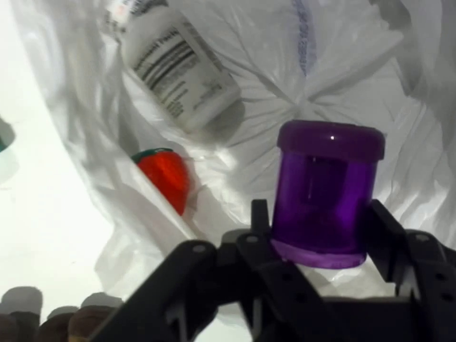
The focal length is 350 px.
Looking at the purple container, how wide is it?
That'd be about 0.039 m.
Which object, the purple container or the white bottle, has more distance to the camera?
The white bottle is further.
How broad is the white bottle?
Around 0.043 m, I'd say.
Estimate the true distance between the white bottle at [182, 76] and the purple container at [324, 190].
Somewhere around 0.108 m.
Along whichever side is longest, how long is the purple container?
0.058 m or so.
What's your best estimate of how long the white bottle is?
0.069 m end to end.
